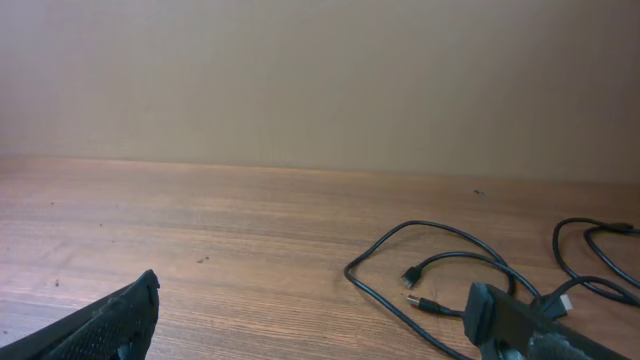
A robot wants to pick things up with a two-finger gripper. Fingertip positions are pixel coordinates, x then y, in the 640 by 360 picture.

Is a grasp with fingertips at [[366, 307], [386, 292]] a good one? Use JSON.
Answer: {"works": true}

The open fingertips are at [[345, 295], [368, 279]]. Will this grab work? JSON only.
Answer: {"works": true}

